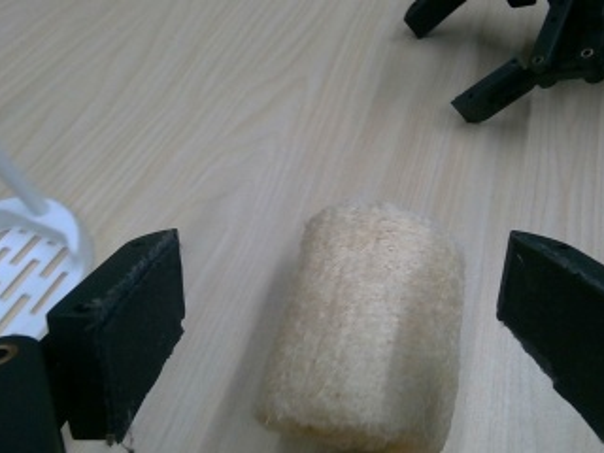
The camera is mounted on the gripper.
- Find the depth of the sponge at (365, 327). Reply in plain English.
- Measured from the camera, the sponge at (365, 327) is 118mm away.
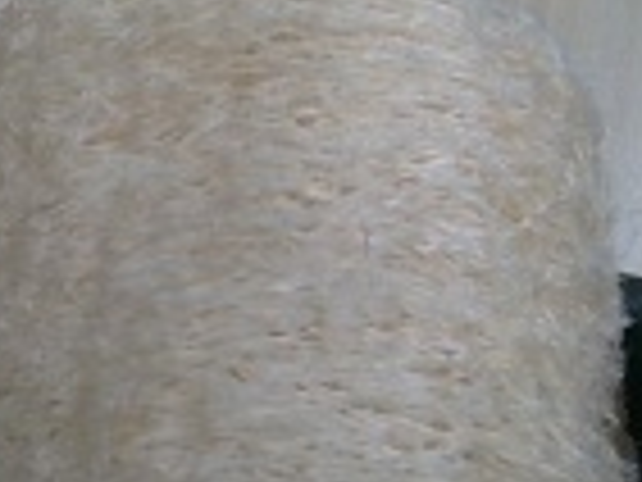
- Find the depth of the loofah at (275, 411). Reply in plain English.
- Measured from the camera, the loofah at (275, 411) is 55mm away.
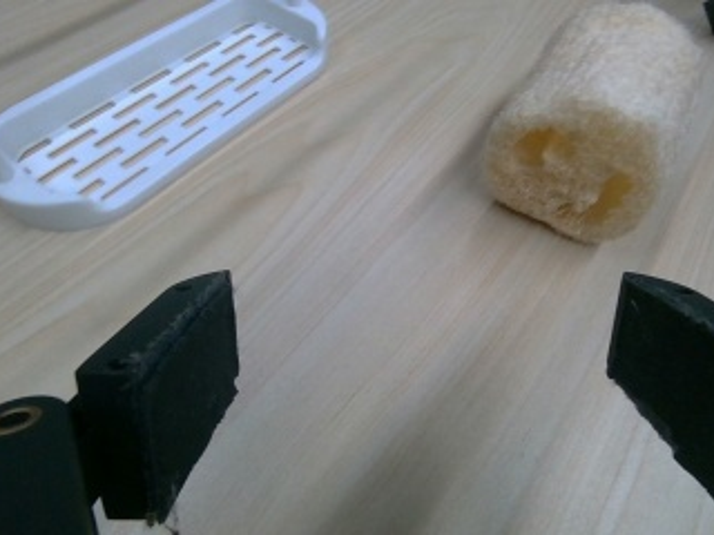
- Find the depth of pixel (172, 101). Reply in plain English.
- Measured from the camera, pixel (172, 101) is 229mm away.
